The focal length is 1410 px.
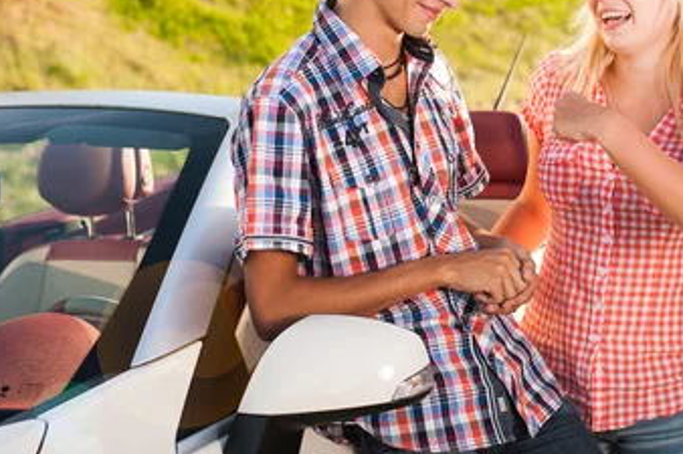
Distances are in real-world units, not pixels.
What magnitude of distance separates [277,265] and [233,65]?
17074 mm

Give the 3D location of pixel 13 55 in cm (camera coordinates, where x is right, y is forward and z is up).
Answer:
(-375, 1641, 197)

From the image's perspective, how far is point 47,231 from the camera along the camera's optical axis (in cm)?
300

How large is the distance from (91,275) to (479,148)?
0.83 meters

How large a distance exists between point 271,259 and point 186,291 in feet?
0.61

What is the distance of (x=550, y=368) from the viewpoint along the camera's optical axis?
2810mm

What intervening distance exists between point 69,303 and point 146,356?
0.37m

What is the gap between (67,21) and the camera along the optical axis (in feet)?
60.4

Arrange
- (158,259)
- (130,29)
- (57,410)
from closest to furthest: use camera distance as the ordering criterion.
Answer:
(57,410)
(158,259)
(130,29)

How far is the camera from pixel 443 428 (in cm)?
229

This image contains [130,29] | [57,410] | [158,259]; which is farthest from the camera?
[130,29]

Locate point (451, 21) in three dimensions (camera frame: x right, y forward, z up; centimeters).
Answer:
(180, 2296, 337)

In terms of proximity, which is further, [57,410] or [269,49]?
[269,49]

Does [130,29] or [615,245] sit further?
[130,29]

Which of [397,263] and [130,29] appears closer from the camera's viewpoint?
[397,263]

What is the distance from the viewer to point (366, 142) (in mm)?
2341

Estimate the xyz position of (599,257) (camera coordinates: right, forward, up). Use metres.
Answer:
(0.50, 2.74, -0.06)

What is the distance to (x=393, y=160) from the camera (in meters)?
2.36

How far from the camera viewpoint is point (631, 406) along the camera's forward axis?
8.79 ft

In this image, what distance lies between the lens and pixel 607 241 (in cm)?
274

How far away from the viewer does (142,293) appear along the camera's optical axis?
94.3 inches

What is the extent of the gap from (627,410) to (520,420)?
382mm

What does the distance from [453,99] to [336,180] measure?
0.45 m
